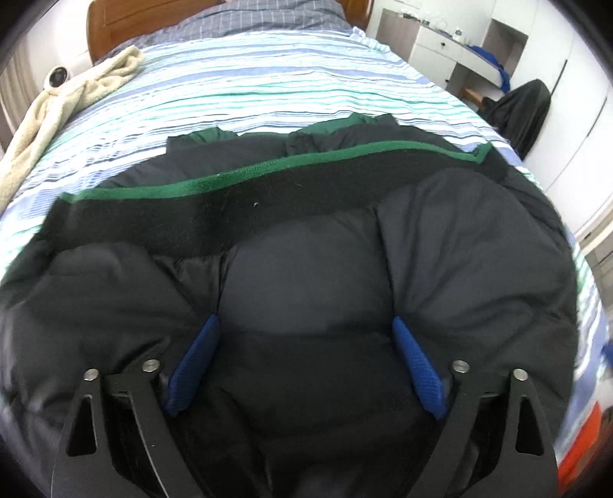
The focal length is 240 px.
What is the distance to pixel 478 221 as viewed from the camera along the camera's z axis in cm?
10.2

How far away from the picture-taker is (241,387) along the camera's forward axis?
79mm

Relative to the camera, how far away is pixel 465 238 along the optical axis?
0.340 feet

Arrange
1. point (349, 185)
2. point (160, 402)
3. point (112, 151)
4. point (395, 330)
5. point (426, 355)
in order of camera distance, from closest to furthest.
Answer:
point (160, 402) < point (426, 355) < point (395, 330) < point (349, 185) < point (112, 151)

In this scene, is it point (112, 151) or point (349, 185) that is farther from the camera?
point (112, 151)

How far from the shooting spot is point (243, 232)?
117 mm

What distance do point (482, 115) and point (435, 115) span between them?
1.492 metres

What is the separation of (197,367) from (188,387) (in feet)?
0.036

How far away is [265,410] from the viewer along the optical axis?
72 mm

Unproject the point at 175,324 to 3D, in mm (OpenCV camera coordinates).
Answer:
(-58, 31, 93)

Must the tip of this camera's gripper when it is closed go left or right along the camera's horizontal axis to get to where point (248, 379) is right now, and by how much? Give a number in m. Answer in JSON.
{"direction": "left", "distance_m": 0.022}

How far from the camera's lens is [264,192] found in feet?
0.370

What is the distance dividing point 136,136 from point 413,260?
1.066 ft

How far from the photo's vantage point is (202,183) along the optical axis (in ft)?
0.330

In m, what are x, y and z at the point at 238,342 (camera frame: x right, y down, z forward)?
(-0.030, 0.040, 0.101)

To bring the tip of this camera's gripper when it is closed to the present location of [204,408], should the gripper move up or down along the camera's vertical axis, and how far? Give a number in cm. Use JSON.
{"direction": "down", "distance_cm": 1.9}

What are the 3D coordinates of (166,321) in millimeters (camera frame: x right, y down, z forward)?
(-62, 30, 91)

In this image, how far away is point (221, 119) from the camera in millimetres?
245

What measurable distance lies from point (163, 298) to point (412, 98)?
20.91 inches

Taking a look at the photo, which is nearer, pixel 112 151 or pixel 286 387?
pixel 286 387

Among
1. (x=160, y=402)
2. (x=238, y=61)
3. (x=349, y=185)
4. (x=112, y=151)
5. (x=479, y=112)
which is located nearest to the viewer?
(x=160, y=402)

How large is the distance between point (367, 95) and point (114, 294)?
0.440 metres

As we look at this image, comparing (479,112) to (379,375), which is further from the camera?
(479,112)

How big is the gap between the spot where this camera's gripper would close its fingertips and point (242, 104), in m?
0.290

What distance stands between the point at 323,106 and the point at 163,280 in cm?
30.7

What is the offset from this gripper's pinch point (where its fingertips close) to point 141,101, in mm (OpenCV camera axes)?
(-291, -308, 150)

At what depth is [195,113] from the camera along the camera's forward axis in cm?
25.0
